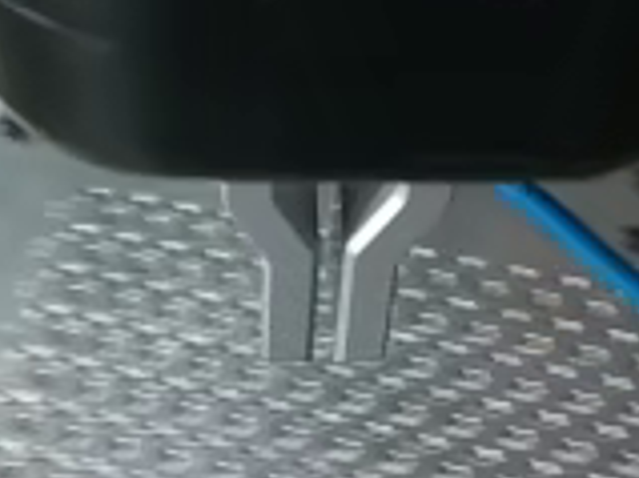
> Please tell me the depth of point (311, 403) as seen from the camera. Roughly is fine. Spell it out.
four hundred sixty millimetres
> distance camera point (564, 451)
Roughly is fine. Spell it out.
four hundred forty-seven millimetres
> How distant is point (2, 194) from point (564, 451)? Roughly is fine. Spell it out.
two hundred fifty-seven millimetres
